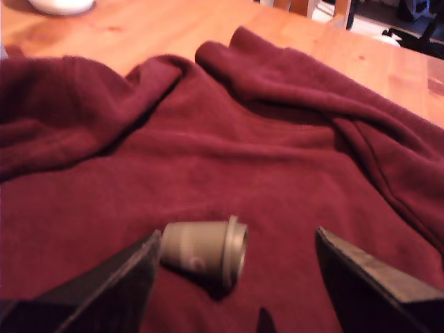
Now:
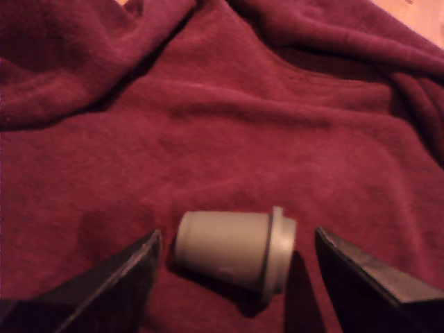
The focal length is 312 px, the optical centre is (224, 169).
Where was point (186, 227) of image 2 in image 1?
[168, 233]
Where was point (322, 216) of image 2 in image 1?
[276, 228]
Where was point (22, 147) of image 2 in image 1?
[48, 184]
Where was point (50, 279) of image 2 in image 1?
[68, 276]
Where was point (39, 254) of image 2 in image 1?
[60, 259]
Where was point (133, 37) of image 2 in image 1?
[132, 101]
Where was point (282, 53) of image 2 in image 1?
[249, 107]
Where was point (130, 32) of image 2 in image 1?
[129, 98]
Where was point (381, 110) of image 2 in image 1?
[327, 147]
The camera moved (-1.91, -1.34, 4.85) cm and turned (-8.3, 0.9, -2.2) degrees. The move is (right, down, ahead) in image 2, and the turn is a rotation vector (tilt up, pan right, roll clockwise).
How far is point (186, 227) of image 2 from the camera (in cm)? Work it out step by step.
In image 1: (168, 233)
Lens distortion: small
With the camera's turn undone = (168, 233) rotated by (8.3, -0.9, 2.2) degrees = (162, 185)
Parallax in y = 185 - 227 = -42 px
Pixels from centre = 185 - 169 = 16 px
Depth = (focal length * move down - pixels from centre * move ahead) / parallax = (312 * (-1.34) - 16 * 4.85) / (-42) = (-418.08 - 77.6) / (-42) = -495.68 / (-42) = 11.8 cm
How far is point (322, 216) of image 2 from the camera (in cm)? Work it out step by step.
In image 1: (276, 228)
Lens distortion: small
With the camera's turn undone = (276, 228) rotated by (8.3, -0.9, 2.2) degrees = (269, 184)
Parallax in x = 269 - 322 = -53 px
Pixels from centre = 269 - 224 = 45 px
Depth = (focal length * move right - pixels from centre * move ahead) / parallax = (312 * (-1.91) - 45 * 4.85) / (-53) = (-595.92 - 218.25) / (-53) = -814.17 / (-53) = 15.4 cm
